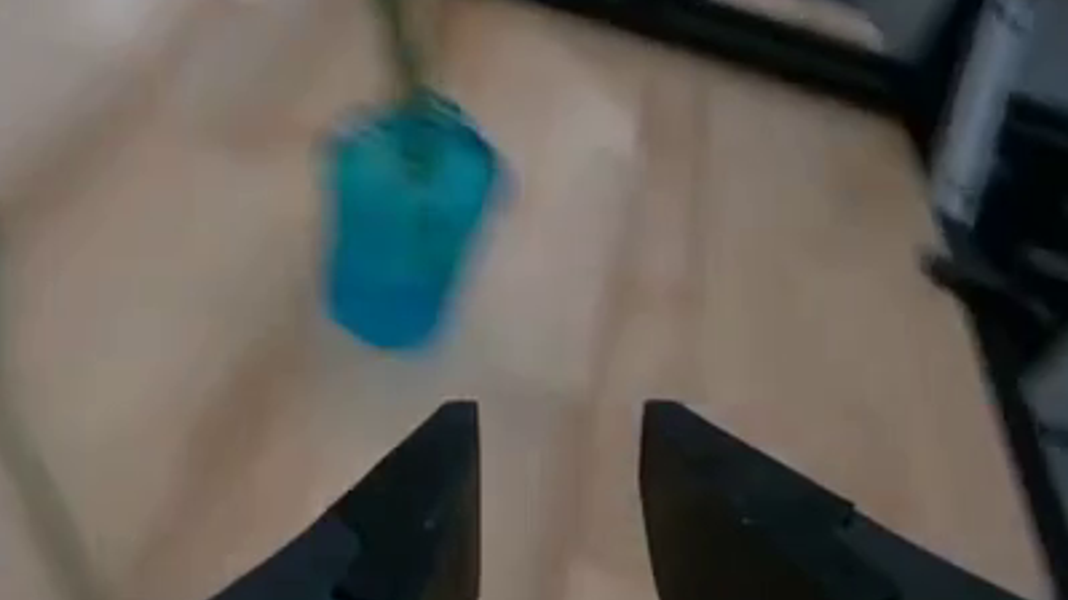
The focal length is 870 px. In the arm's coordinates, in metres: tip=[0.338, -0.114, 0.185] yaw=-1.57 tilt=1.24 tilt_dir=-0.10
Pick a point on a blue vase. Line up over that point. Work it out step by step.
Blue vase: at (405, 229)
Where the gripper would land: below the picture
Gap right in the picture ≈ -0.013 m
Gap up in the picture ≈ 0.186 m
Picture right, in the arm's axes = (cos(yaw), sin(yaw)) = (cos(-1.57), sin(-1.57)) = (0.001, -1.000)
Picture up, in the arm's axes = (-sin(yaw), cos(yaw)) = (1.000, 0.001)
Move = gap right × picture right + gap up × picture up = -0.013 × (0.001, -1.000) + 0.186 × (1.000, 0.001) = (0.186, 0.013) m
Target = tip + move = (0.338, -0.114) + (0.186, 0.013) = (0.524, -0.101) m
Length of the move = √(0.186² + 0.013²) = 0.186 m
Lined up before the move (within 0.02 m)? 0.186 ≥ 0.02, so no
